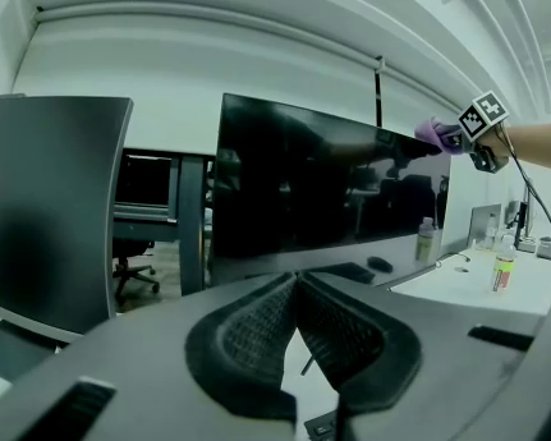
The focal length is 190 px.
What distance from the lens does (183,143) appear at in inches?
24.39

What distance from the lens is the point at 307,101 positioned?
713 mm

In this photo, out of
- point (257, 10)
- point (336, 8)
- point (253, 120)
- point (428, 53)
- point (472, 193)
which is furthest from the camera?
point (472, 193)

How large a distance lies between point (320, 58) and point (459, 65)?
1162mm

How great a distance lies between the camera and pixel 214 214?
28.5 cm

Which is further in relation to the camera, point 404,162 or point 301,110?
point 404,162

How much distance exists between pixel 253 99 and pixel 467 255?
131.3cm

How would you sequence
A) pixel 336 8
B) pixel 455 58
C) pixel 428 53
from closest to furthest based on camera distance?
pixel 336 8 < pixel 428 53 < pixel 455 58

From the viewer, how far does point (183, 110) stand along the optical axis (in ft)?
1.95

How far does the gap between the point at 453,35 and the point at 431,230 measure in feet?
4.09

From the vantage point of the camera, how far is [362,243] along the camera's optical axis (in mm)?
379

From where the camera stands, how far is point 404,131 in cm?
89.1

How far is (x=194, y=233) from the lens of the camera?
73.7cm

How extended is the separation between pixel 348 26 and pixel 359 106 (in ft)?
1.30

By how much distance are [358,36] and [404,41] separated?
0.24m

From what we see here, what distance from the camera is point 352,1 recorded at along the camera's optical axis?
0.44 metres

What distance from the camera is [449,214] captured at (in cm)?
113.6

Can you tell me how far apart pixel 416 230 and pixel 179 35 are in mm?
1073

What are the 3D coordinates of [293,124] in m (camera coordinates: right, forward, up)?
(0.027, 0.283, 0.153)

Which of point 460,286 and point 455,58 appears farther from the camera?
point 455,58

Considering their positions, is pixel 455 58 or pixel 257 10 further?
pixel 455 58

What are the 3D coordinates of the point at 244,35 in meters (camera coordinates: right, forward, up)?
(-0.154, 0.579, 0.761)

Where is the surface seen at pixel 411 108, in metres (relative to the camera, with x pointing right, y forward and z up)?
(0.838, 0.884, 0.664)
